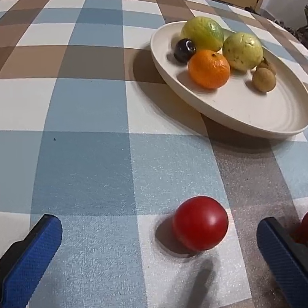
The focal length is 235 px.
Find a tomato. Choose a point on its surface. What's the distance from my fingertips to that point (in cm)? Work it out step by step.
Where the fingertips would meet: pixel (158, 210), depth ≈ 13.1 cm
Tomato: pixel (200, 229), depth ≈ 12.1 cm
Ahead = object depth - fingertip depth = 12.1 - 13.1 = -1.0 cm
Right of the fingertips ≈ 2.3 cm
Down from the fingertips ≈ 0.9 cm
Distance = sqrt(ahead^2 + right^2 + down^2) = sqrt((-1.0)^2 + 2.3^2 + 0.9^2) = 2.7 cm
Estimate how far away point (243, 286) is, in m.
0.127
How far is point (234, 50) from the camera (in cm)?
24.6
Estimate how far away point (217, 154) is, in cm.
18.8
